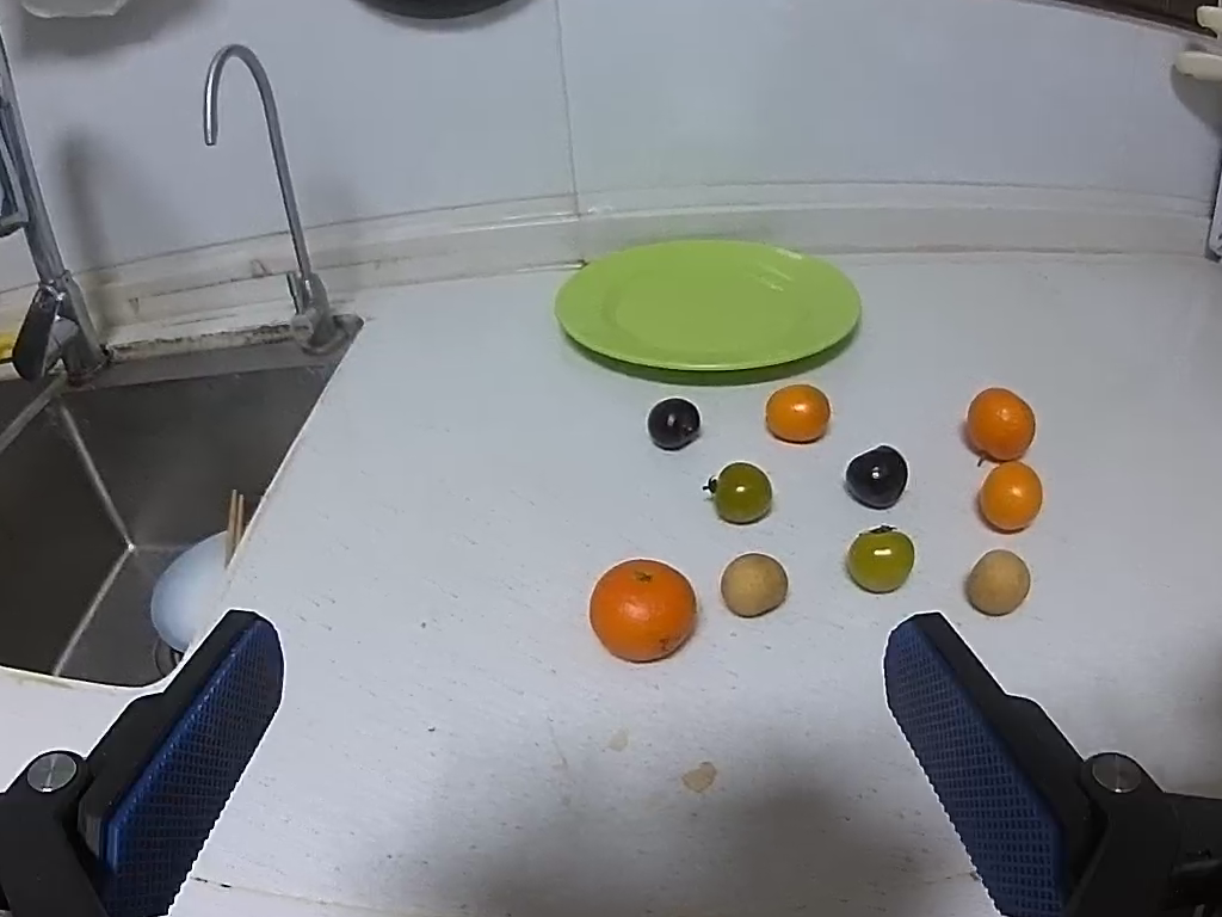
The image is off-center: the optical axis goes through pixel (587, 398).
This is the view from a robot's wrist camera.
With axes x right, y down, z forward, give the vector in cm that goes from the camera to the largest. (2.2, 7.5, 26.8)
